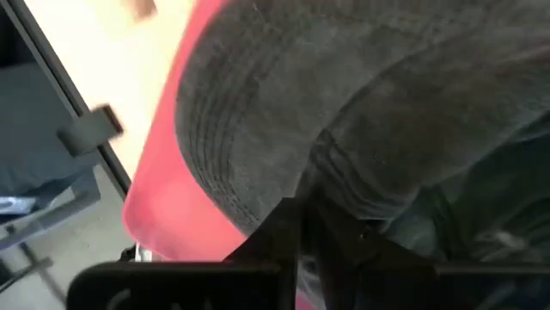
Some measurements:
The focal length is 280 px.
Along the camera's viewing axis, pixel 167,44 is 19.7 cm out.
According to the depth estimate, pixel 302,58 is 11.1 cm from the camera.
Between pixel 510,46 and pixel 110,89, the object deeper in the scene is pixel 110,89.
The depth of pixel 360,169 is 10.7 cm.
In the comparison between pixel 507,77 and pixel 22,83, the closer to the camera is pixel 507,77.
